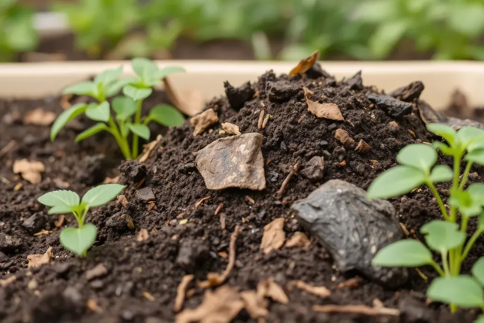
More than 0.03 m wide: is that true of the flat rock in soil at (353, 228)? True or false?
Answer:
True.
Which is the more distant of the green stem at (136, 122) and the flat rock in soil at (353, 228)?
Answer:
The green stem.
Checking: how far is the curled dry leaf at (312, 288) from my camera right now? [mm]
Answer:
517 mm.
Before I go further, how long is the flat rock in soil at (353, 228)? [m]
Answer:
0.085 m.
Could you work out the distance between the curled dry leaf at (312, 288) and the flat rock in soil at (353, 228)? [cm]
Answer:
4.8 cm.
